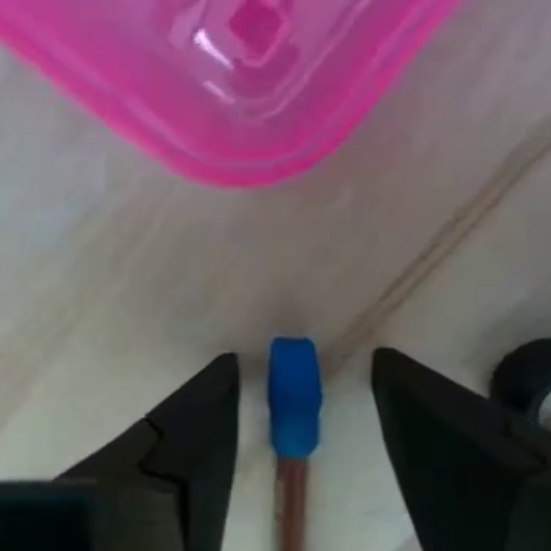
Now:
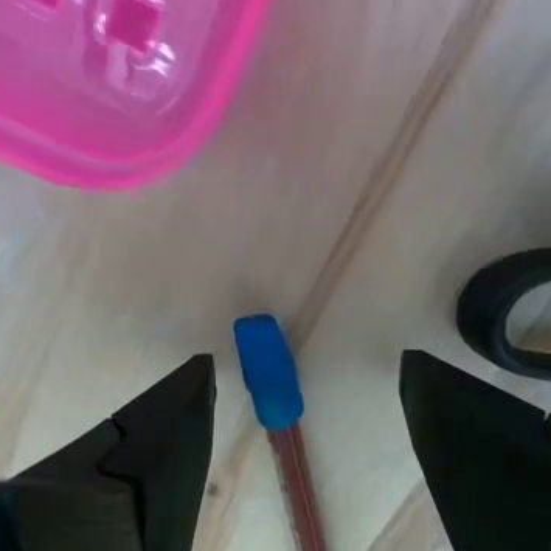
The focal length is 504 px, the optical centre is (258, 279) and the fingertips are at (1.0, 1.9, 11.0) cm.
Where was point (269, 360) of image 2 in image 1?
[298, 384]
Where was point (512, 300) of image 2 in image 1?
out of view
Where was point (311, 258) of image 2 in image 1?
[359, 291]
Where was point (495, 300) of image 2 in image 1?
[535, 380]
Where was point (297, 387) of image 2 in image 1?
[317, 418]
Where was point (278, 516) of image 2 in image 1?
[262, 544]
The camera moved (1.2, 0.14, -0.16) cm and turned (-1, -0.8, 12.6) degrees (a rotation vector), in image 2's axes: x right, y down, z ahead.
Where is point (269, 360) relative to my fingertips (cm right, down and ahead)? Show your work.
In image 1: (298, 384)
Lens distortion: small
Without the rotation = (298, 384) rotated by (1, 0.8, -12.6) degrees = (326, 363)
Parallax in x = 326 - 269 = 57 px
Pixels from centre = 326 - 258 = 68 px
Depth = (focal length × move right - pixels from centre × move ahead) / parallax = (504 × 1.2 - 68 × (-0.16)) / 57 = (604.8 - (-10.88)) / 57 = 615.68 / 57 = 10.8 cm
Right of the camera = (x - centre x) × depth / focal length = (269 - 258) × 10.8 / 504 = 0.2 cm
Down from the camera = (y - centre y) × depth / focal length = (360 - 279) × 10.8 / 504 = 1.7 cm
From the fingertips = (right, down, depth) - fingertips = (0.2, 1.7, 10.8) - (1.0, 1.9, 11.0) = (-0.8, -0.2, -0.2) cm
Would the fingertips close on that exact spot? yes
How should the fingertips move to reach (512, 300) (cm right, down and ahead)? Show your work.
In image 1: out of view, so can't triangulate
Estimated depth ≈ 10.1 cm
Right of the camera = (x - centre x) × depth / focal length = (512 - 258) × 10.1 / 504 = 5.1 cm
Down from the camera = (y - centre y) × depth / focal length = (300 - 279) × 10.1 / 504 = 0.4 cm
From the fingertips = (right, down, depth) - fingertips = (5.1, 0.4, 10.1) - (1.0, 1.9, 11.0) = (4.1, -1.5, -0.9) cm
Would the fingertips close on that exact spot? maybe
